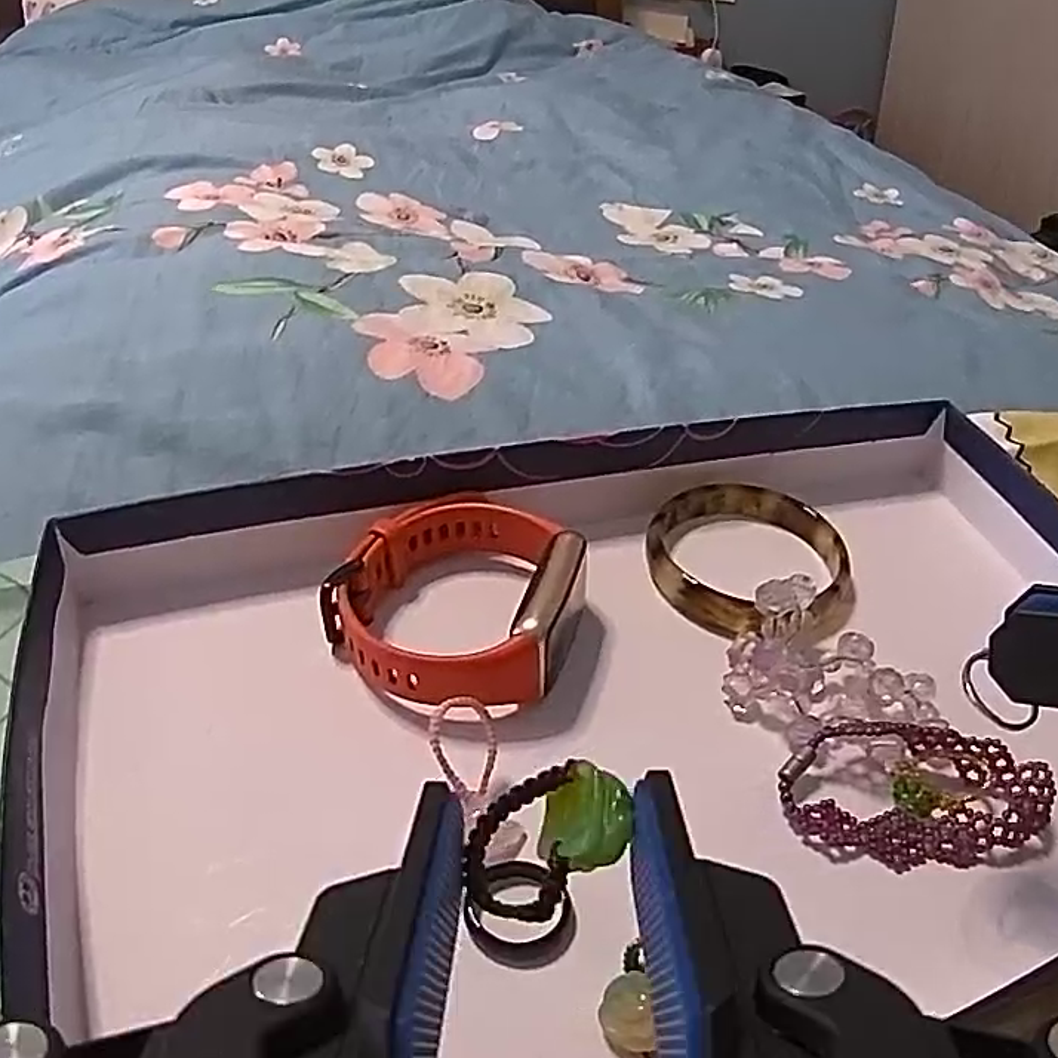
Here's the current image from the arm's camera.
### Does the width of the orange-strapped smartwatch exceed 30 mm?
yes

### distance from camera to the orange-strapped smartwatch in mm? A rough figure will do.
260

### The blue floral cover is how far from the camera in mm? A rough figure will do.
800

